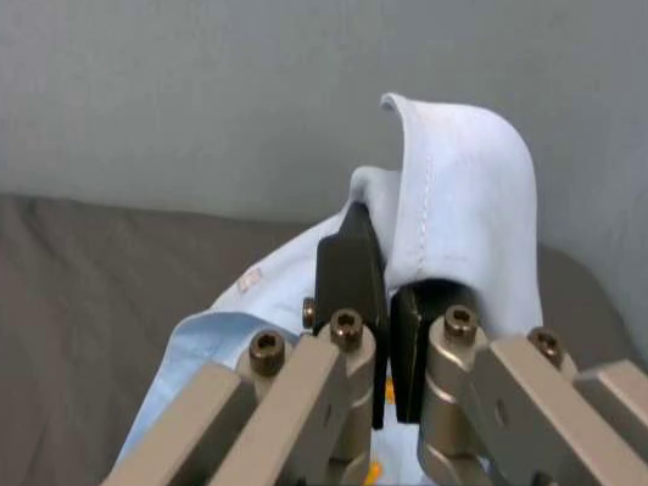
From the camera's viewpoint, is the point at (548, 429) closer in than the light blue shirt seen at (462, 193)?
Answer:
yes
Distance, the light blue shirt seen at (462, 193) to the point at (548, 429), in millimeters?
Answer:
approx. 63 millimeters
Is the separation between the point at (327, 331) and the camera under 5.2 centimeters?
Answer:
no
